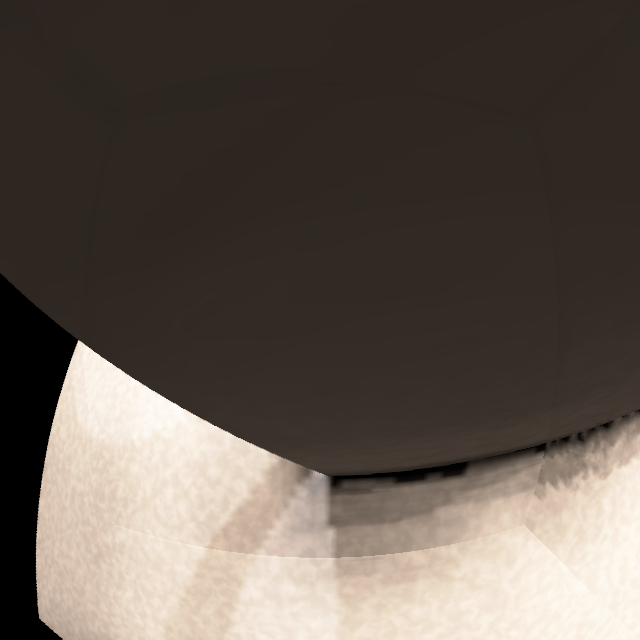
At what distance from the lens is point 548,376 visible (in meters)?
0.227

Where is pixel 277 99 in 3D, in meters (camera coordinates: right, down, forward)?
(-0.011, -0.056, 0.062)

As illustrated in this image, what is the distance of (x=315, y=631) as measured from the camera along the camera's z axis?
0.623m

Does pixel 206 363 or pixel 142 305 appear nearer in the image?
pixel 142 305

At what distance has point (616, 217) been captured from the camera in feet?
0.263

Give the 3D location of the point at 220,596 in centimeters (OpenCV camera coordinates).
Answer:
(-36.1, 100.3, 73.0)

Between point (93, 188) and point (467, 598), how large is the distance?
3.952ft

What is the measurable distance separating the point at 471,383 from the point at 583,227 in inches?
6.46

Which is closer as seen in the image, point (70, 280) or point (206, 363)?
point (70, 280)

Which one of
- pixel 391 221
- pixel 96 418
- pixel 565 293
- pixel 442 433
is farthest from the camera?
pixel 96 418

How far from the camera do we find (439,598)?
62.0 cm

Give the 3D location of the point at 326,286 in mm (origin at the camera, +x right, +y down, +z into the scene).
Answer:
(3, -14, 125)

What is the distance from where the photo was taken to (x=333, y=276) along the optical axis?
11.9 centimetres

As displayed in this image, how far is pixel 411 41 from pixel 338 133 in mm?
32

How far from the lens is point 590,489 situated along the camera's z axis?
65.4 cm

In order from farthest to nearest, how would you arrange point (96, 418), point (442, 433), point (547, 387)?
point (96, 418)
point (442, 433)
point (547, 387)

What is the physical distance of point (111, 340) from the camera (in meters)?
0.164

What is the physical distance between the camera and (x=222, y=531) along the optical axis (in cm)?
88.2

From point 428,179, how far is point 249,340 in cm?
12.0

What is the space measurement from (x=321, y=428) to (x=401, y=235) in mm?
276

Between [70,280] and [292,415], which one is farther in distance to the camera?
[292,415]

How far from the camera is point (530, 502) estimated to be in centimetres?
71.7

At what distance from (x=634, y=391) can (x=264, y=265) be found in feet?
2.461
